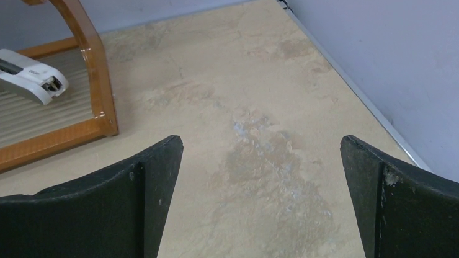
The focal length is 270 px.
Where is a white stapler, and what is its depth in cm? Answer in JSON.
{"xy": [27, 77], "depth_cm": 29.2}
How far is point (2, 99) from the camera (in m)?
0.33
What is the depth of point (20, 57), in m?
0.31
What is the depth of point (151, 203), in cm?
11.0
